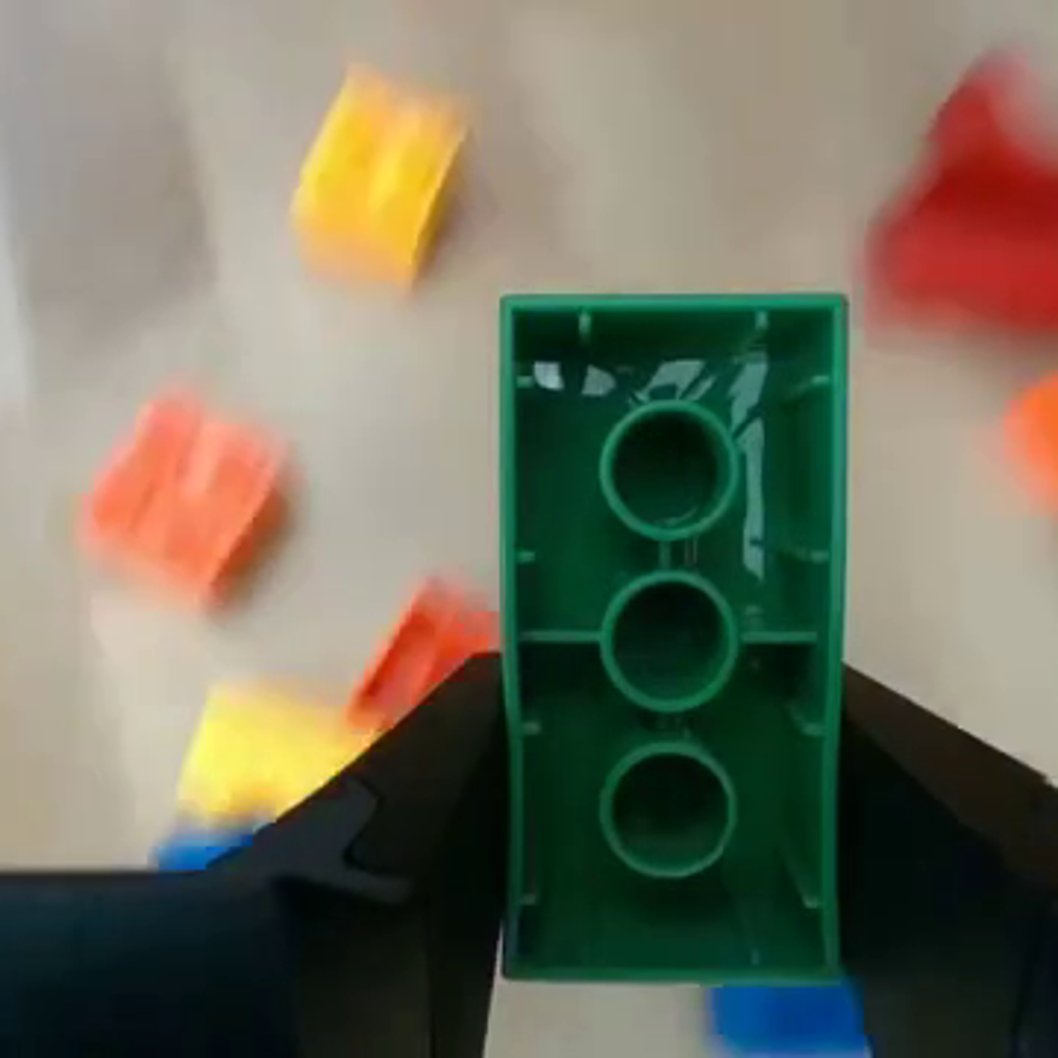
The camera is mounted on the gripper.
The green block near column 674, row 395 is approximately 3.0 centimetres in width.
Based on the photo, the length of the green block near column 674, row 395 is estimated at 6.3 centimetres.
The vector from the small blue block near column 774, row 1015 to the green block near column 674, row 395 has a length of 14.8 centimetres.
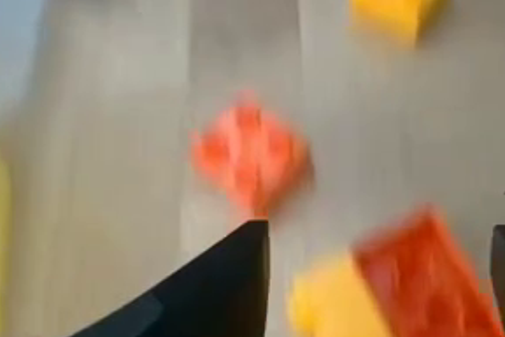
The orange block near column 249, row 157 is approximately 3.6 centimetres in width.
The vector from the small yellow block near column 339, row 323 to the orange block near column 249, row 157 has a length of 6.6 centimetres.
